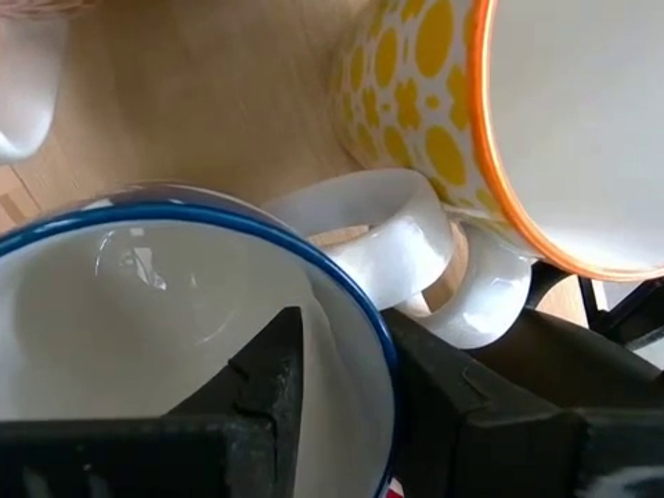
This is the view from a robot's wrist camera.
less depth (pixel <93, 184> vs pixel <371, 399>): Pixel <371, 399>.
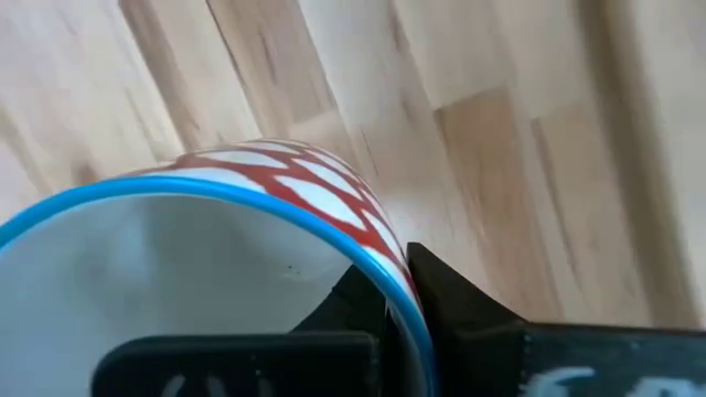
less depth (pixel <648, 247> vs pixel <231, 172>): Pixel <231, 172>.
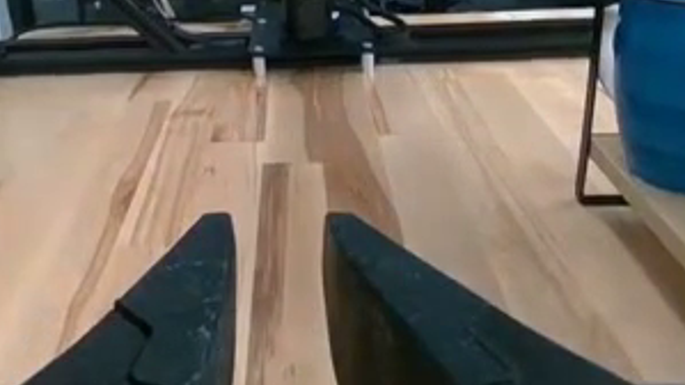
less depth (pixel <303, 131> vs pixel <308, 198>): Pixel <308, 198>.
